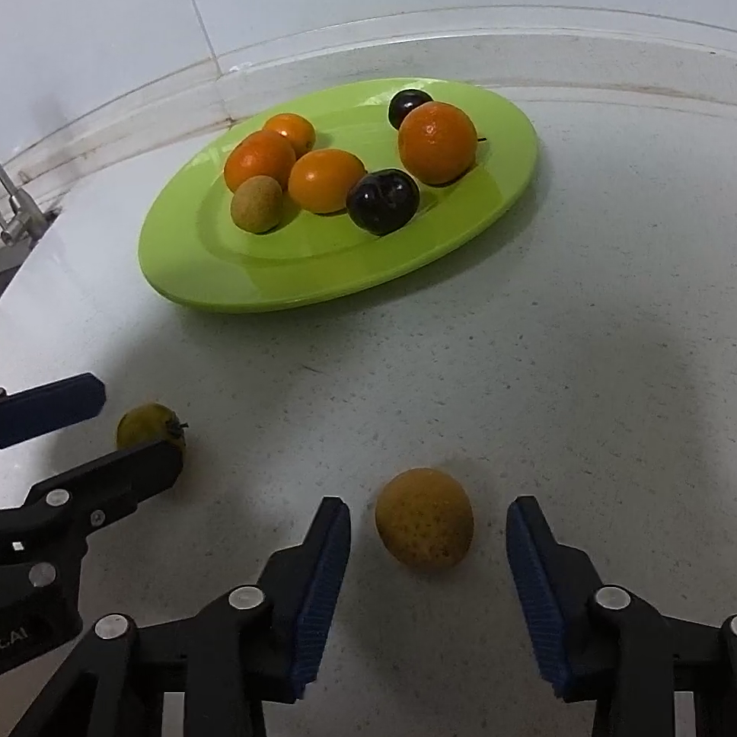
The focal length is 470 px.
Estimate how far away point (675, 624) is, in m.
0.07
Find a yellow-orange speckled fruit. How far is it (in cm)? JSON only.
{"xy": [425, 518], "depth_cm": 11.3}
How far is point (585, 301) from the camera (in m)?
0.17
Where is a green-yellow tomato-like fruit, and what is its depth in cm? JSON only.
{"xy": [146, 427], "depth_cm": 14.0}
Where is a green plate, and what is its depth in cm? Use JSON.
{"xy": [177, 270], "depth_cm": 19.5}
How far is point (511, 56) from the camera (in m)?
0.28
